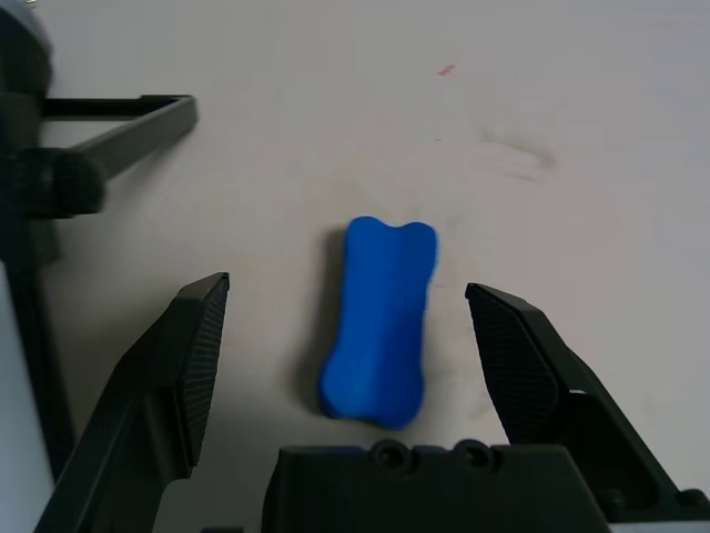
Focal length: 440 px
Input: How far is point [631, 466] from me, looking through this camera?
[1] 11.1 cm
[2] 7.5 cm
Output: [2]
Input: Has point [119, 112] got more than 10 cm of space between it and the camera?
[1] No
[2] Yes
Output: [2]
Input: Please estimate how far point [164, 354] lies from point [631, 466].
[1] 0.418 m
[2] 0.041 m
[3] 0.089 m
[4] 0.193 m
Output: [3]
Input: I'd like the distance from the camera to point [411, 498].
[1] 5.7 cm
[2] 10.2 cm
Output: [1]
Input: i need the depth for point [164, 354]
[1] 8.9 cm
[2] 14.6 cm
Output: [1]
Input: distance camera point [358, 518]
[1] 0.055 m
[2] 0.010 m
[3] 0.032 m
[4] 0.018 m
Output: [1]
